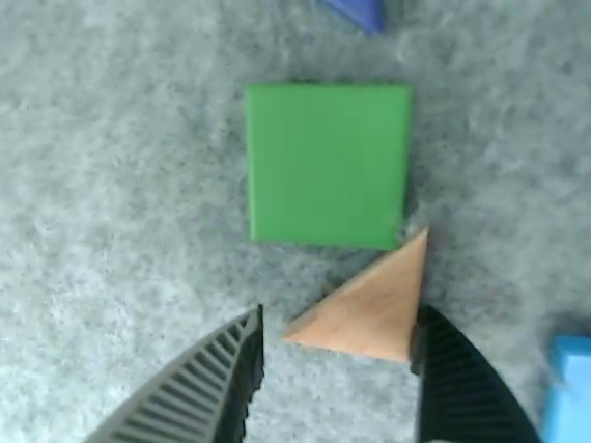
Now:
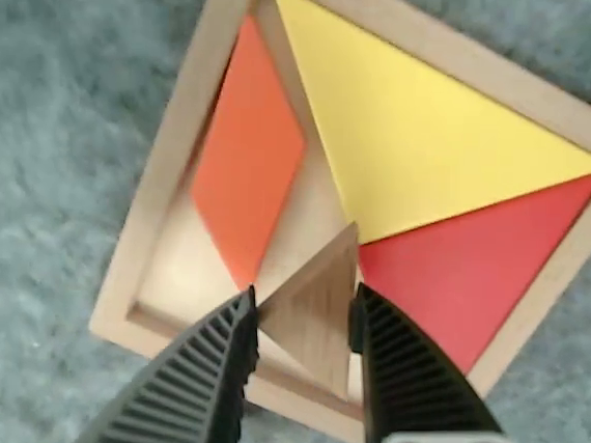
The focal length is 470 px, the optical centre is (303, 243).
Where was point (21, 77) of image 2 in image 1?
out of view
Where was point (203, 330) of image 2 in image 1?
on the gripper
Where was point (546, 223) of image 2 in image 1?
out of view
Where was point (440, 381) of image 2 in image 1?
on the gripper
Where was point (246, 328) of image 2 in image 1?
on the gripper
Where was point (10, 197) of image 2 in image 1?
out of view
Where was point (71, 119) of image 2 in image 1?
out of view
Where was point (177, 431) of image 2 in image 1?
on the gripper
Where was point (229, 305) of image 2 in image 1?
on the gripper
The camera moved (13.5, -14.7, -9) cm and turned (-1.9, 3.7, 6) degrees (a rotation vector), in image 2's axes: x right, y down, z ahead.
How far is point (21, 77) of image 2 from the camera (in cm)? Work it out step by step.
Same point in image 1: out of view, so can't triangulate
Estimated depth ≈ 12.3 cm
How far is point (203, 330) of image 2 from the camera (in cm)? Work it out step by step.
Same point in image 1: it moves with the camera, so can't triangulate
Estimated depth ≈ 10.4 cm
